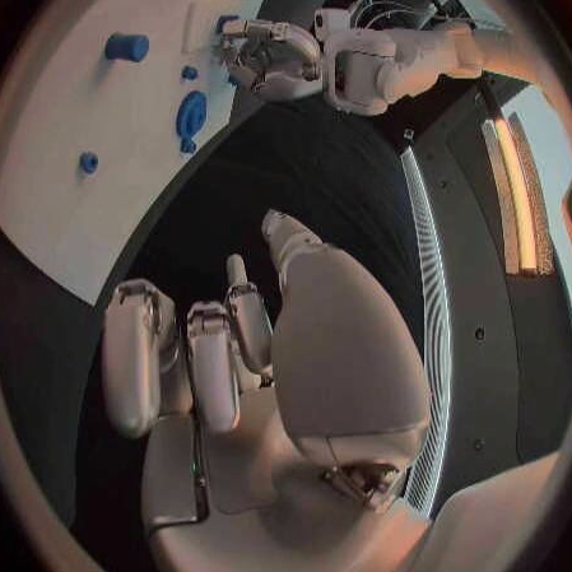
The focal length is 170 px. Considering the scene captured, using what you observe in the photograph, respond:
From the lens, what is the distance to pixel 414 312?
3.756 feet

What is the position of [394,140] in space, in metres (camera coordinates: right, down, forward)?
(1.653, -1.781, 1.955)

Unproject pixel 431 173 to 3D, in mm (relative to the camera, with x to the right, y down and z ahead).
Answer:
(1763, -1093, 1466)

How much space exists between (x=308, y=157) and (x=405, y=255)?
102.5 centimetres

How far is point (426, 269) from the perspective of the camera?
4.225 feet

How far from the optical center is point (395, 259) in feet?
3.828

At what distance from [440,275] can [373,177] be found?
93.3 cm

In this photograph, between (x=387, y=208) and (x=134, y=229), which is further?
(x=387, y=208)

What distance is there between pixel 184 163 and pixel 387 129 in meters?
2.897

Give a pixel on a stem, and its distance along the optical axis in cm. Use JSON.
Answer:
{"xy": [190, 114], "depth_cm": 17.7}

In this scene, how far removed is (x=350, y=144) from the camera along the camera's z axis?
1318 millimetres

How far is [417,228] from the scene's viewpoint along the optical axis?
1489mm

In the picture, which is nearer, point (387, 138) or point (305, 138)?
point (305, 138)

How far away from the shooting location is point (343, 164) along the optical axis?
1.151m

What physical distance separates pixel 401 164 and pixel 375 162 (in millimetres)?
991

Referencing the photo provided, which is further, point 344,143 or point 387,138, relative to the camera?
point 387,138

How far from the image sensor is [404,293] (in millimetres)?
1126

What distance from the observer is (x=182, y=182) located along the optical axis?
29.1cm
